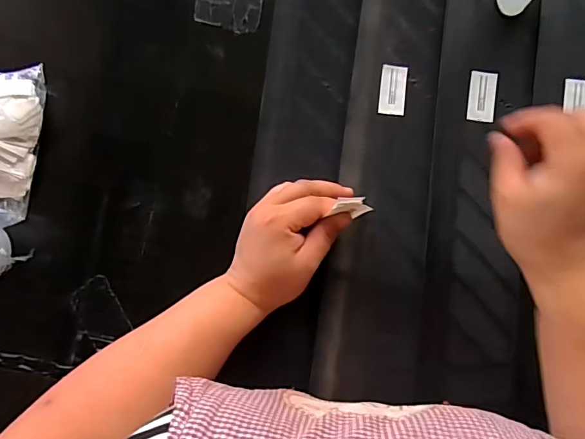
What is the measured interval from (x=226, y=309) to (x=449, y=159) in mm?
260

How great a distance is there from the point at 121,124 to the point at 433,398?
0.41m

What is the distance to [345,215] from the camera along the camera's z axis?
0.40 metres

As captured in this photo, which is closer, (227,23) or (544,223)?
(544,223)

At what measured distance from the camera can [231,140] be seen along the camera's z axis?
462 millimetres

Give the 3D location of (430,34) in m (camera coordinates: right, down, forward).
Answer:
(0.142, -0.190, 0.457)

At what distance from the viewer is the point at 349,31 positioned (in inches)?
18.13

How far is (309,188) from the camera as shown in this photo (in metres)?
0.40

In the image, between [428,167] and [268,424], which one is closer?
[268,424]

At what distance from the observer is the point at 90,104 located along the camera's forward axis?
48.2 centimetres

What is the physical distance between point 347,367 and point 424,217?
16.1 centimetres

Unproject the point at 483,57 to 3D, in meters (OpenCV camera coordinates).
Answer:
(0.195, -0.165, 0.454)

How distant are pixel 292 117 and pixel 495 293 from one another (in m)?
0.26

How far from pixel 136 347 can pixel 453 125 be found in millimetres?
359

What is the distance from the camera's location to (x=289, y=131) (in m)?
0.46

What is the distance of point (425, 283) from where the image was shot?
42.3 cm

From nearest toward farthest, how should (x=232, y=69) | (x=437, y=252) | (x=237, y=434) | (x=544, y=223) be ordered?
(x=237, y=434), (x=544, y=223), (x=437, y=252), (x=232, y=69)

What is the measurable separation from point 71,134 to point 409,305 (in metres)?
0.39

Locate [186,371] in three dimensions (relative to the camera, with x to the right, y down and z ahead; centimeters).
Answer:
(-8.5, 12.3, 36.1)

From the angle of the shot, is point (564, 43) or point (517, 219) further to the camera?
point (564, 43)

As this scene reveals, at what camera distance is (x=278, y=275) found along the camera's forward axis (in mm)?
379

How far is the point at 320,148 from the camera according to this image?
45.2cm

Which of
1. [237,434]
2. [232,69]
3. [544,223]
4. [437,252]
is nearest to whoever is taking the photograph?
[237,434]
